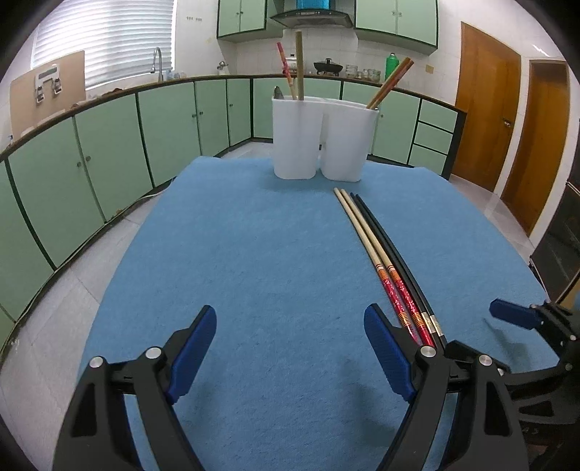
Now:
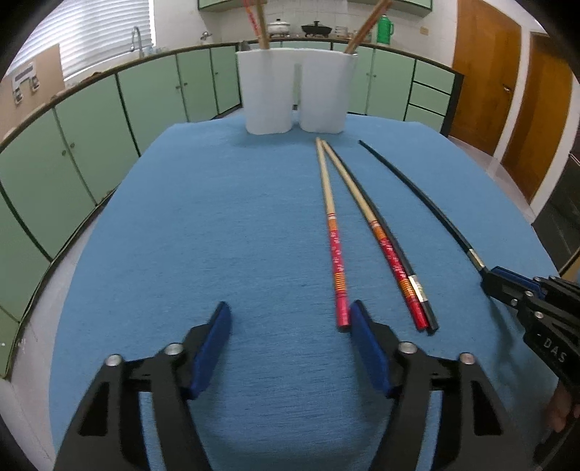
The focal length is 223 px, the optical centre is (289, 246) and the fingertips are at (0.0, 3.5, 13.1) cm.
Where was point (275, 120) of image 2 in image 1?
[301, 166]
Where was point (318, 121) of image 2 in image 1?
[340, 170]
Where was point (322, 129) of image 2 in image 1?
[342, 177]
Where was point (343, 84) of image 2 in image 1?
[364, 138]
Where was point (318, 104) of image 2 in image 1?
[341, 154]
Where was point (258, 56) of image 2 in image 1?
[292, 106]
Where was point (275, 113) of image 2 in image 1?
[302, 160]
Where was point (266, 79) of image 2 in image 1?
[298, 129]
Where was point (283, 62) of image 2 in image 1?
[313, 113]
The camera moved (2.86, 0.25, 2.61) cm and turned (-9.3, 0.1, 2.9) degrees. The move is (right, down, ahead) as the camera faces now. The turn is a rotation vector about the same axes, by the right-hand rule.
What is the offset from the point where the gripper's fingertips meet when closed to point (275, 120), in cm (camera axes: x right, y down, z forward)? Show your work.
Match in image 1: (301, 166)
Lens distortion: too large to triangulate
Depth by eye ≈ 25.8 cm
Right of the camera ≈ -1.9 cm
Down from the camera ≈ -16.6 cm
Offset = (right, down, depth) - fingertips = (-1.9, -16.6, 25.8) - (0.0, 3.5, 13.1) = (-1.9, -20.1, 12.7) cm
Would closing now pinch that exact spot? no
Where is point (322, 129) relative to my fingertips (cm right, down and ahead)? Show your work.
Match in image 1: (342, 177)
Lens distortion: significant, but it mostly cancels in the depth
With the camera's turn undone = (342, 177) rotated by (9.3, -0.1, -2.9) degrees = (340, 132)
Parallax in x = 340 - 322 = 18 px
Pixels from centre = 340 - 289 = 51 px
Depth = (focal length × move right - pixels from centre × move ahead) / parallax = (223 × 2.86 - 51 × 2.61) / 18 = (637.78 - 133.11) / 18 = 504.67 / 18 = 28.0 cm
Right of the camera ≈ 4.5 cm
Down from the camera ≈ -16.5 cm
Offset = (right, down, depth) - fingertips = (4.5, -16.5, 28.0) - (0.0, 3.5, 13.1) = (4.5, -20.0, 14.9) cm
Would closing now pinch that exact spot? no
